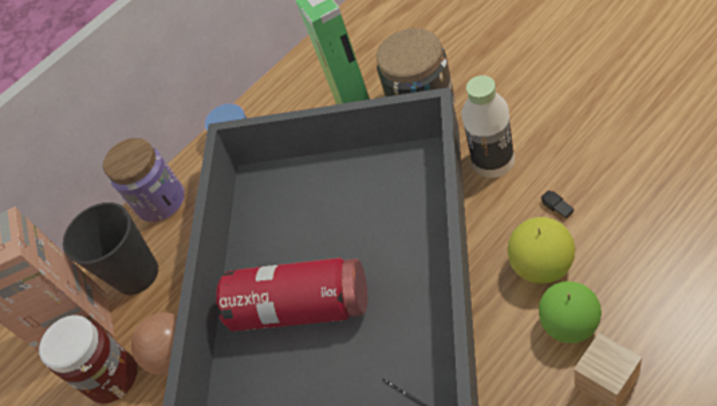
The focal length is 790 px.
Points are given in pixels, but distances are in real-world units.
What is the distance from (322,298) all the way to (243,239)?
183mm

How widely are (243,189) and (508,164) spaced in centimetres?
33.3

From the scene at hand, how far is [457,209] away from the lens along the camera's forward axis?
0.821 m

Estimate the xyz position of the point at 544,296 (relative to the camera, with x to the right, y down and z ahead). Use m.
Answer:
(0.184, 0.092, 0.773)

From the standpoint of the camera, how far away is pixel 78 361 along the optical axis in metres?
0.800

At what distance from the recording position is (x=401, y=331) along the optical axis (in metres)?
0.837

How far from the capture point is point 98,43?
1.103m

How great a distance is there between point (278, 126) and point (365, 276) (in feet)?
0.740

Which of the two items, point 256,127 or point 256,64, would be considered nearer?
point 256,127

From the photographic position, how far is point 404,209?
0.927 metres

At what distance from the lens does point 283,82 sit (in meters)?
1.102

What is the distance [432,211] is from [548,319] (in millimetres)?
212

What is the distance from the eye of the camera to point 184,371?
2.632ft

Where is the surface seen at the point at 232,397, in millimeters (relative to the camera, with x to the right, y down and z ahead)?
(-134, 206, 842)

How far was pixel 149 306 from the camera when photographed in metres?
0.940

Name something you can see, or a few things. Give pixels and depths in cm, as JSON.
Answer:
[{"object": "box", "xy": [333, 46], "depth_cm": 90.9}, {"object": "jar", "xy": [292, 294], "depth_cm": 82.3}]

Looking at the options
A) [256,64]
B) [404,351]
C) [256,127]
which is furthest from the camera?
[256,64]
